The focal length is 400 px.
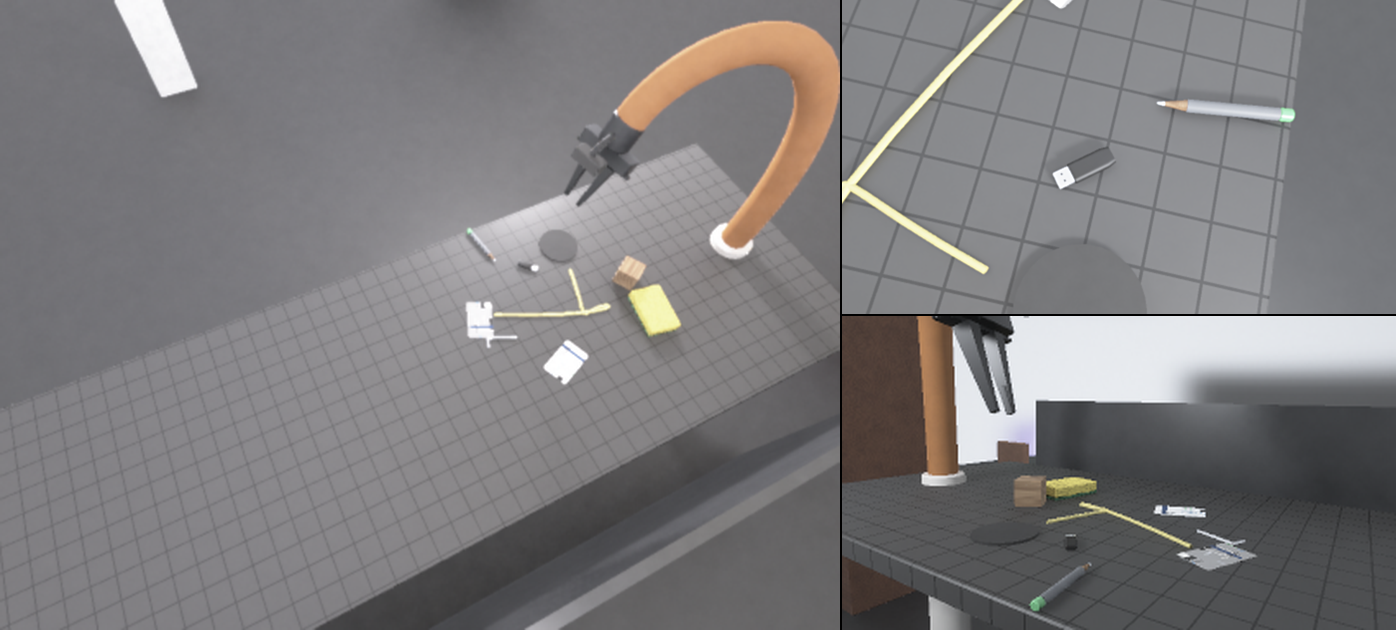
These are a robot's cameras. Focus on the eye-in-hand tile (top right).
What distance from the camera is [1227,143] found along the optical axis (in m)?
0.31

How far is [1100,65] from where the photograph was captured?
0.32 metres

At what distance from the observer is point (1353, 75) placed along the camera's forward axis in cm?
114.7

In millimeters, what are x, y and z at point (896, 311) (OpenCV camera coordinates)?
(-149, 103, 259)

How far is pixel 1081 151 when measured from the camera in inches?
11.80

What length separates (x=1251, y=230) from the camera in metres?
0.30

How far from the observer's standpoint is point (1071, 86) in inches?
12.30

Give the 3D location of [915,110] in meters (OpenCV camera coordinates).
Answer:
(-0.150, -0.034, 0.292)

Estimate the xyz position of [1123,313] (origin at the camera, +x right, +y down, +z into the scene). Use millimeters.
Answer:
(3, 106, 269)

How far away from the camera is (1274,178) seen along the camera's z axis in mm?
308

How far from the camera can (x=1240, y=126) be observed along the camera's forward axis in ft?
1.04

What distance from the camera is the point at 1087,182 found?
0.964ft
